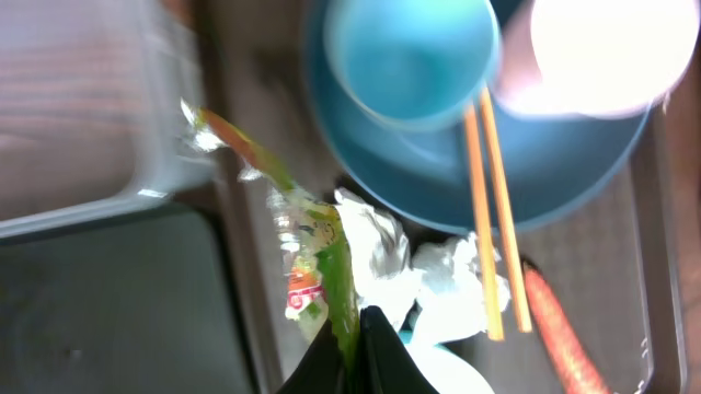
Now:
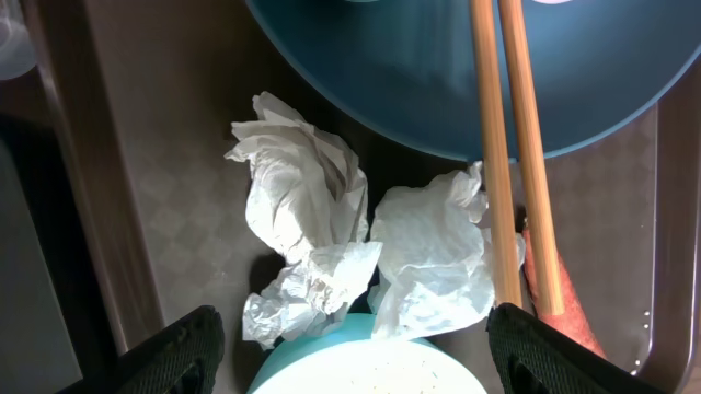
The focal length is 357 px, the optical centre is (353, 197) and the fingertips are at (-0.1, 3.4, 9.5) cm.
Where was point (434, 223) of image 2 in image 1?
[448, 270]
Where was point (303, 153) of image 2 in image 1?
[367, 224]
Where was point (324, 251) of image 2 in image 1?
[383, 287]
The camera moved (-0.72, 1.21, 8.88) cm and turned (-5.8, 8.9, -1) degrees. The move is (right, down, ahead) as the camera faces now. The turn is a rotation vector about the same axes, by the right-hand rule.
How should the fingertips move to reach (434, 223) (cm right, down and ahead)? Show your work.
In image 1: (448, 270)
Lens distortion: small
Without the rotation = (448, 270) rotated by (5.8, -8.9, 1) degrees = (389, 233)
Disparity in x = 389 - 434 = -45 px
Pixels from centre = 389 - 353 = 36 px
Depth = (focal length · move right - pixels from centre · move ahead) / disparity = (357 · (-0.72) - 36 · 8.88) / (-45) = (-257.04 - 319.68) / (-45) = -576.72 / (-45) = 12.8 cm
Right of the camera = (x - centre x) · depth / focal length = (434 - 353) · 12.8 / 357 = 2.9 cm
Down from the camera = (y - centre y) · depth / focal length = (223 - 197) · 12.8 / 357 = 0.9 cm
Offset = (right, down, depth) - fingertips = (2.9, 0.9, 12.8) - (-0.1, 3.4, 9.5) = (3.0, -2.5, 3.3) cm
Between the fingers? no
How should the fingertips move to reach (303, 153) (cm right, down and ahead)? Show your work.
In image 1: (367, 224)
Lens distortion: small
Without the rotation = (367, 224) rotated by (5.8, -8.9, 1) degrees = (311, 188)
Disparity in y = 188 - 153 = 35 px
Pixels from centre = 188 - 197 = -9 px
Depth = (focal length · move down - pixels from centre · move ahead) / disparity = (357 · 1.21 - (-9) · 8.88) / 35 = (431.97 - (-79.92)) / 35 = 511.89 / 35 = 14.6 cm
Right of the camera = (x - centre x) · depth / focal length = (303 - 353) · 14.6 / 357 = -2.0 cm
Down from the camera = (y - centre y) · depth / focal length = (153 - 197) · 14.6 / 357 = -1.8 cm
Offset = (right, down, depth) - fingertips = (-2.0, -1.8, 14.6) - (-0.1, 3.4, 9.5) = (-1.9, -5.2, 5.1) cm
Between the fingers? no
